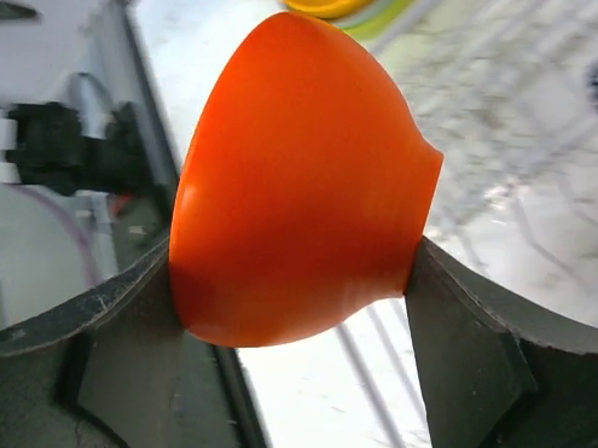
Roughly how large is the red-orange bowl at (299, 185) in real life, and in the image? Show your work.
Real span ≈ 9.1 cm
Edge pixels: (257, 347), (352, 40)
Apparent span = sqrt((352 - 257)^2 + (347 - 40)^2) = 321 px
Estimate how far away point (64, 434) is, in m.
0.067
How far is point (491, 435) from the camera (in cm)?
7.8
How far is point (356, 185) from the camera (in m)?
0.121
